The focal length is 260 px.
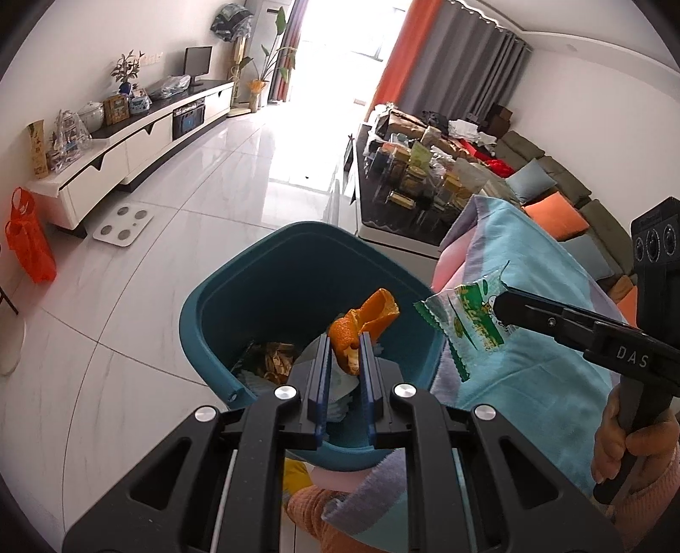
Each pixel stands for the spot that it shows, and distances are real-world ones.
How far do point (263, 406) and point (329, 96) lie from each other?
148.29 inches

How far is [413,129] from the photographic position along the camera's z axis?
1728mm

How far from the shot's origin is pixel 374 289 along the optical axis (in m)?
0.269

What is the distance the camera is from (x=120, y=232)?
0.889 metres

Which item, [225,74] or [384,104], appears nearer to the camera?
[225,74]

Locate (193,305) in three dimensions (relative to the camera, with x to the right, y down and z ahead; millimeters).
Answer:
(-103, 20, 163)

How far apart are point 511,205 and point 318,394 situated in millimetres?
422

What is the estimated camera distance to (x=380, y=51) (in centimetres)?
238.2

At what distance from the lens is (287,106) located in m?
2.756

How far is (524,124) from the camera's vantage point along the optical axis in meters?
2.165

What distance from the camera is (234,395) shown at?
0.128 metres

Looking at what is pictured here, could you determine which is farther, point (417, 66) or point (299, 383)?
point (417, 66)

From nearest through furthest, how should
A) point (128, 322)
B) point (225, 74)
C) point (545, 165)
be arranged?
point (128, 322), point (545, 165), point (225, 74)

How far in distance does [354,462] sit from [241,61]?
10.177 ft

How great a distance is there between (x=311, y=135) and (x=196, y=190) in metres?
1.412

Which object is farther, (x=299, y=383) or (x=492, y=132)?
(x=492, y=132)

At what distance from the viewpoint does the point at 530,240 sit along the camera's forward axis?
0.943ft

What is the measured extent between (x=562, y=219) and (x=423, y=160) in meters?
1.248

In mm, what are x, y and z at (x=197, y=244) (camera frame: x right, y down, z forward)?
(-618, -136, 1013)

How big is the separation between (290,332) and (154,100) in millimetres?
1944

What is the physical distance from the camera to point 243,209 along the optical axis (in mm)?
1262

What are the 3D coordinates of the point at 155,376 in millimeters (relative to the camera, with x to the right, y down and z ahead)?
(-572, 311, 618)

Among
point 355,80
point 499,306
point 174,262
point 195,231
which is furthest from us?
point 355,80
